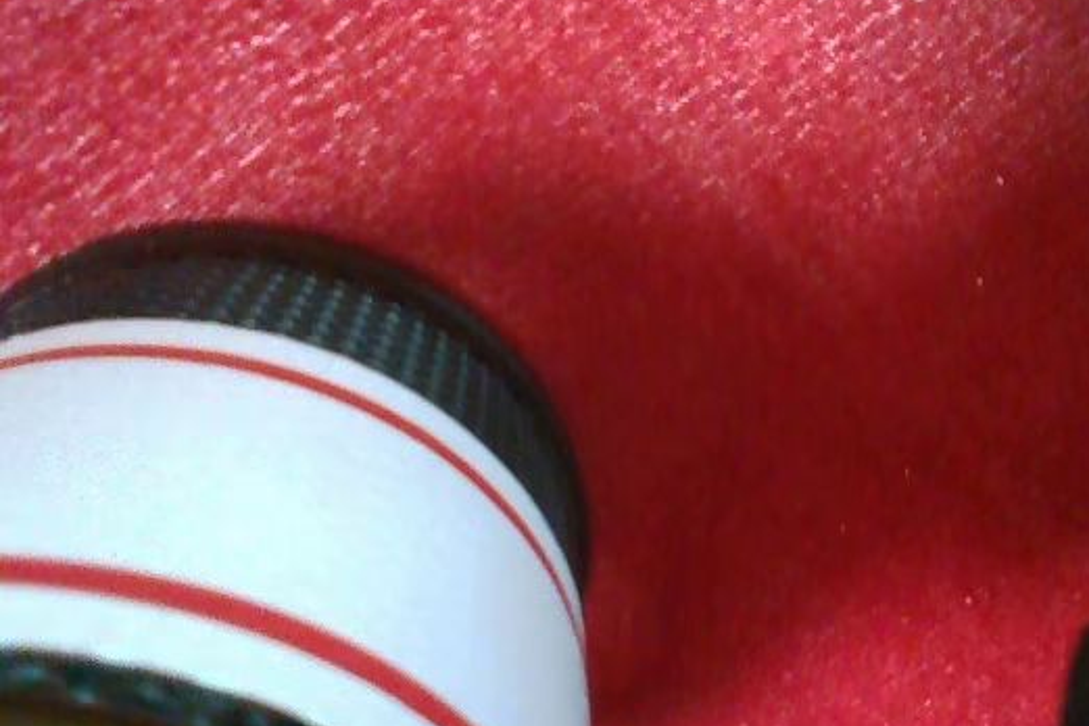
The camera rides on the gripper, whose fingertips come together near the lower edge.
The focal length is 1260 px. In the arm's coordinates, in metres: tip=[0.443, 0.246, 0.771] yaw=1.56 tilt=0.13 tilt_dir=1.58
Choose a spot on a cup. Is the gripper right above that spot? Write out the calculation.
Cup: at (272, 526)
Spot straight below the gripper: (657, 496)
Gap right in the picture ~ -0.034 m
Gap up in the picture ~ 0.034 m (as if seen from straight overhead; perspective puts the point's pixel below the landing spot)
Picture right, in the arm's axes = (cos(yaw), sin(yaw)) = (cos(1.56), sin(1.56)) = (0.011, 1.000)
Picture up, in the arm's axes = (-sin(yaw), cos(yaw)) = (-1.000, 0.011)
Move = gap right * picture right + gap up * picture up = -0.034 * (0.011, 1.000) + 0.034 * (-1.000, 0.011) = (-0.034, -0.034) m
New position = tip + move = (0.443, 0.246) + (-0.034, -0.034) = (0.409, 0.212) m
Length of the move = sqrt((-0.034)**2 + (-0.034)**2) = 0.048 m
Lined up (within 0.02 m)? 0.048 >= 0.02, so no
